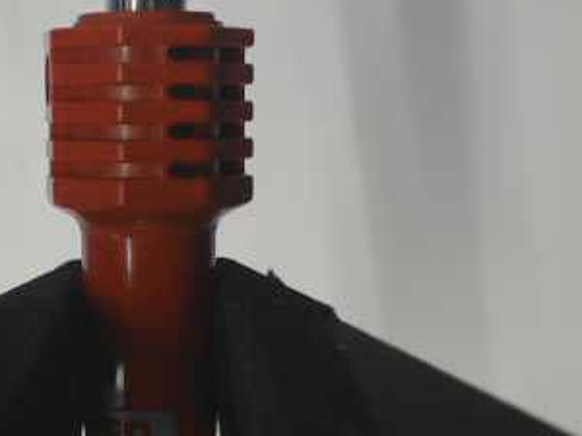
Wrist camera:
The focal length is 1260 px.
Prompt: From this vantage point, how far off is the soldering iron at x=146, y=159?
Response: The camera is 14.0 cm from the soldering iron at x=146, y=159.

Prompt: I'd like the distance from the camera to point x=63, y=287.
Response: About 13.7 cm from the camera.

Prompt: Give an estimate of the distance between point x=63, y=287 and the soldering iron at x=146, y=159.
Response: Around 1.7 cm.

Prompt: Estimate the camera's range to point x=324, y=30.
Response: 23.0 cm from the camera.

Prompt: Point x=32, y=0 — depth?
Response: I'd say 21.9 cm.

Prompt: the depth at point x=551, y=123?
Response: About 24.2 cm.

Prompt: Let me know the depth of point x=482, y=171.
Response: 24.2 cm or so.

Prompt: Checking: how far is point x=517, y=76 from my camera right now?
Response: Around 23.9 cm.

